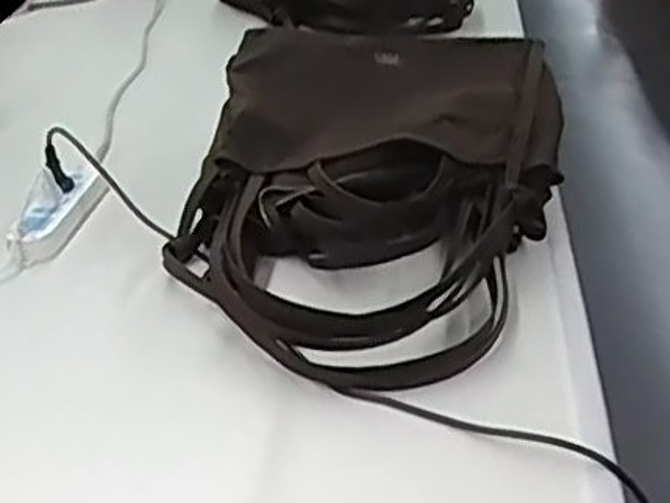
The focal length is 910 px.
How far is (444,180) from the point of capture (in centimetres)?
91.1

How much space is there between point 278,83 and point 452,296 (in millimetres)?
364

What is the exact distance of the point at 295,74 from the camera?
1.060 metres

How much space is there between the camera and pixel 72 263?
38.58 inches

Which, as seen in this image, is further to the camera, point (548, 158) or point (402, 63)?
point (402, 63)

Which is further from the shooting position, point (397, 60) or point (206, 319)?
point (397, 60)

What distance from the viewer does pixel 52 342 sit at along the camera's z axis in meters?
0.826

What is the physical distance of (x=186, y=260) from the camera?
912 mm

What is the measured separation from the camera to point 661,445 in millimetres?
1756

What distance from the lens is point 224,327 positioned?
0.842 metres

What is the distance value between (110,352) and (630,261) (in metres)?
1.440

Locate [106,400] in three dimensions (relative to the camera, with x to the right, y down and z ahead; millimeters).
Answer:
(-186, 122, 757)

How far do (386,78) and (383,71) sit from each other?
1.8cm

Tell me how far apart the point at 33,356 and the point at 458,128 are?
47.5 cm

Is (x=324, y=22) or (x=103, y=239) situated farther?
(x=324, y=22)

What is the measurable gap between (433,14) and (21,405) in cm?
96.5

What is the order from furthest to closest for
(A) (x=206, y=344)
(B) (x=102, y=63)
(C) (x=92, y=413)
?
(B) (x=102, y=63) > (A) (x=206, y=344) > (C) (x=92, y=413)

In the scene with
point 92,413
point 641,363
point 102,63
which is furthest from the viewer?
point 641,363

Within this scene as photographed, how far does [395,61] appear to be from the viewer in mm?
1071

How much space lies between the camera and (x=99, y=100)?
4.461 feet

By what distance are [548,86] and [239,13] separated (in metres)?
0.847

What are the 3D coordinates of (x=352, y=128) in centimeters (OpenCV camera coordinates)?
(1.9, -13.3, 99.2)

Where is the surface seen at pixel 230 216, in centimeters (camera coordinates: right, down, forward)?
(-10.1, -3.4, 89.3)
